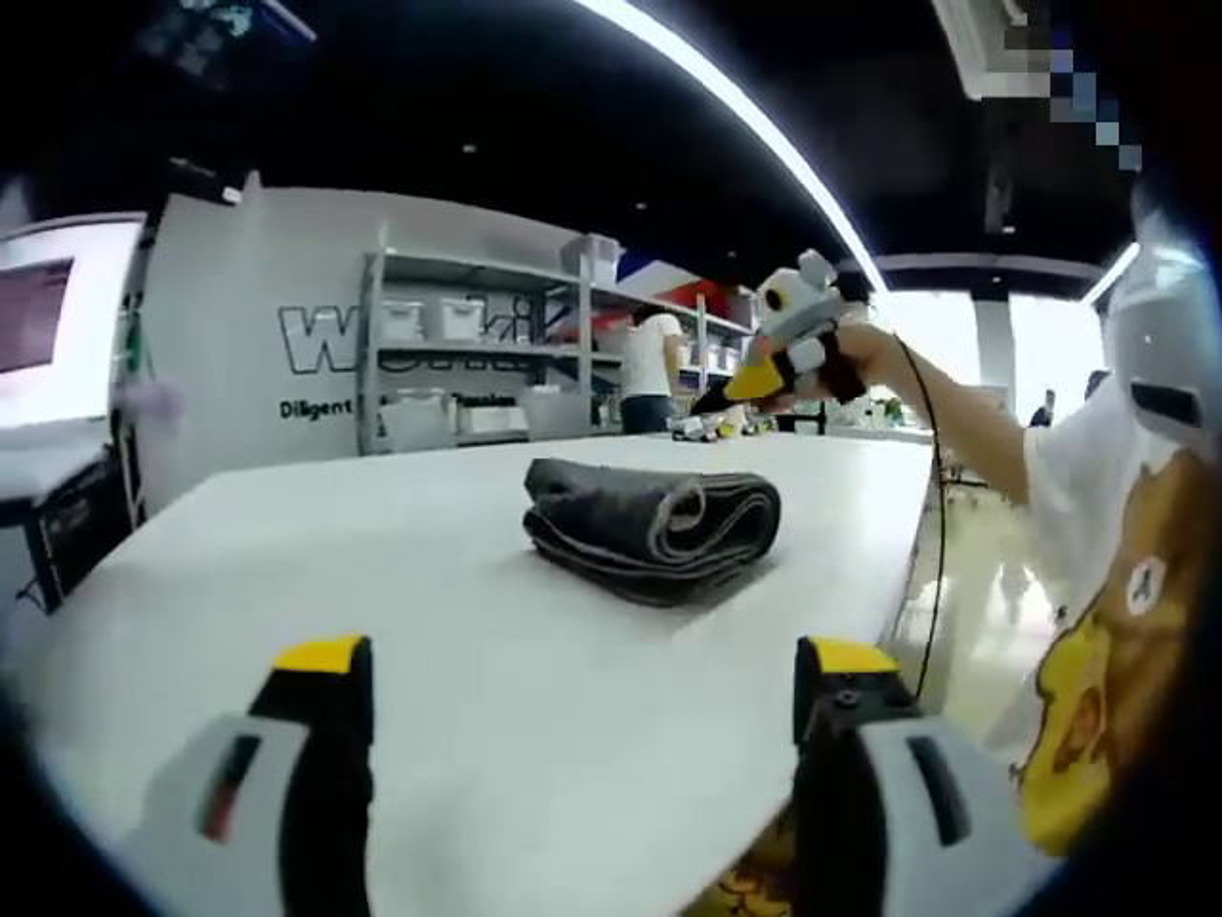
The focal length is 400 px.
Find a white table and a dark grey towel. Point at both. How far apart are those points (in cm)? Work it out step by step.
White table: pixel (382, 554), depth ≈ 33.9 cm
Dark grey towel: pixel (650, 520), depth ≈ 25.2 cm
Offset in the image plane ≈ 24.7 cm
Depth offset = 33.9 - 25.2 = 8.7 cm
Total distance = sqrt(offset in the image plane^2 + depth offset^2) = sqrt(24.7^2 + 8.7^2) = 26.2 cm
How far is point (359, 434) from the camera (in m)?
2.402
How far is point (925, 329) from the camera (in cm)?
409.1
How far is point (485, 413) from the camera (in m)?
2.471
